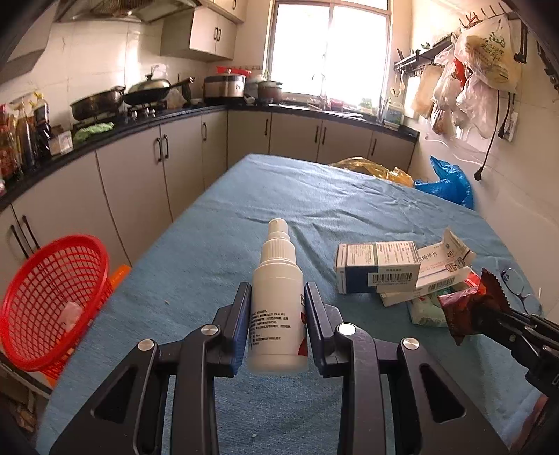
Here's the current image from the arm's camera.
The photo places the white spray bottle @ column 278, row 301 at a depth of 10.0 cm.
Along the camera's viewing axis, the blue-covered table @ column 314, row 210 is 31.5 cm out.
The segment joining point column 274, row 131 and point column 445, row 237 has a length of 149.4 cm.
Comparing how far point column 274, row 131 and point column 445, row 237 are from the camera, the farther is point column 274, row 131.
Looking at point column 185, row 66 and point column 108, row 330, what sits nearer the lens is point column 108, row 330.
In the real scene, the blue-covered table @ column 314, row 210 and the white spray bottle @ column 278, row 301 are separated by 23.1 cm, point to point.
